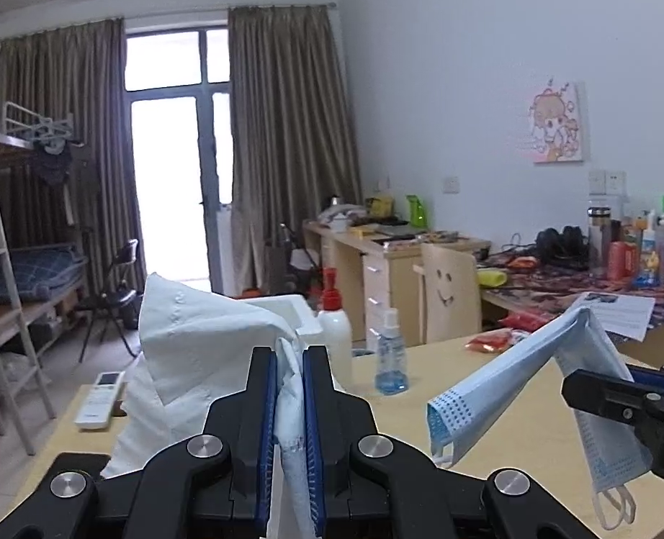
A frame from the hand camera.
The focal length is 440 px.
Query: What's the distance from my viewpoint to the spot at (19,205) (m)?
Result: 3.210 m from the camera.
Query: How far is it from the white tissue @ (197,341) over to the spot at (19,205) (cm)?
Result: Somewhere around 414.8 cm.
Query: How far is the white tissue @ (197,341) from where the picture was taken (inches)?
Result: I'd estimate 5.1 in.
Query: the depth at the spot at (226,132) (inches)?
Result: I'd say 148.7 in.
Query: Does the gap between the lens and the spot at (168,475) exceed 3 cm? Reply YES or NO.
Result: YES
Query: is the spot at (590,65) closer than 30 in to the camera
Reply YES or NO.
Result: NO
